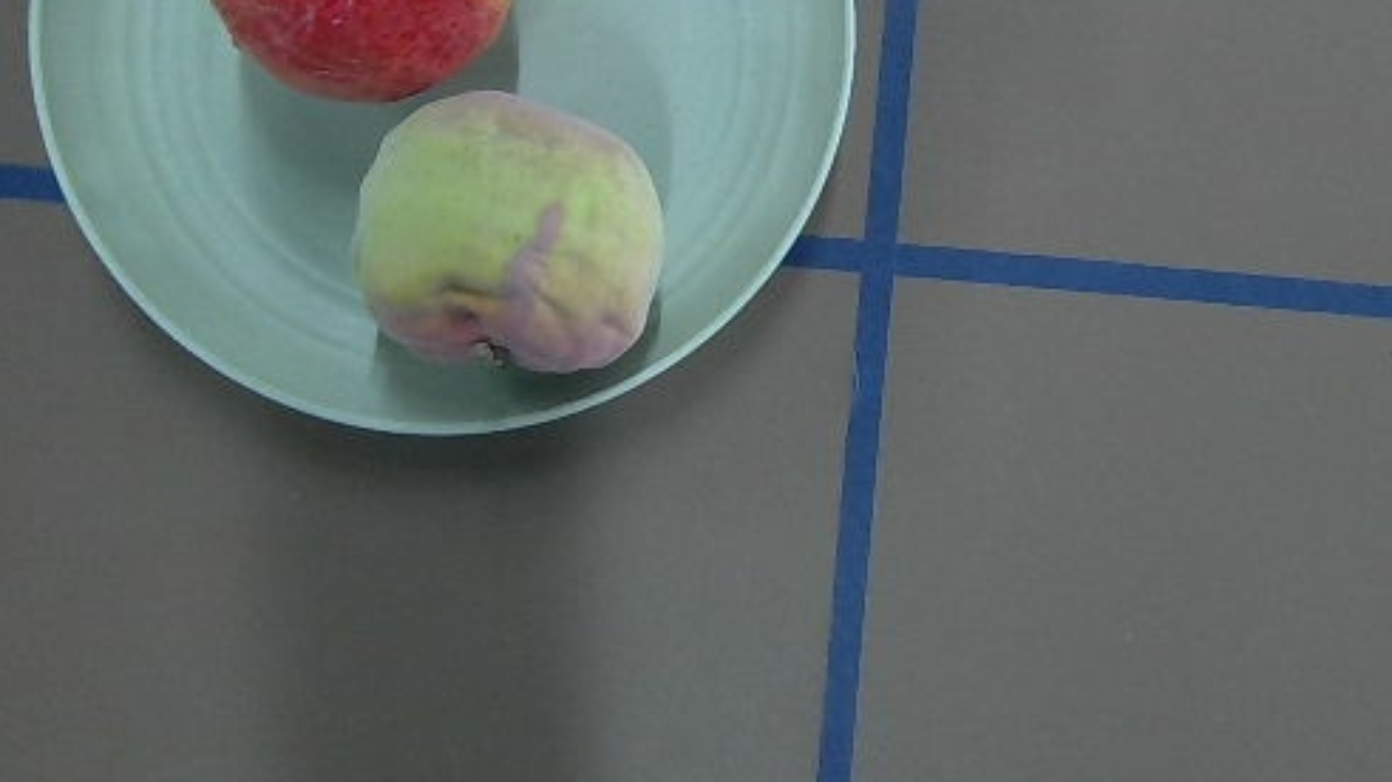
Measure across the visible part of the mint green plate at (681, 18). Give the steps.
Actual size ~ 22.9 cm
Edges: (29, 32), (851, 32)
Size in the image = 851 - 29 = 822 px
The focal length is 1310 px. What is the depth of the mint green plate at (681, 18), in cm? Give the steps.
Distance = focal length * actual size / size in the image = 1310 * 22.9 / 822 = 36.5 cm
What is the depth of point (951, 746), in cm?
38.9
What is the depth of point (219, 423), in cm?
38.0
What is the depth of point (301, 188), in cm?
38.1
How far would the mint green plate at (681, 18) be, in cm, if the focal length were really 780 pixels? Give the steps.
Distance = focal length * actual size / size in the image = 780 * 22.9 / 822 = 21.7 cm
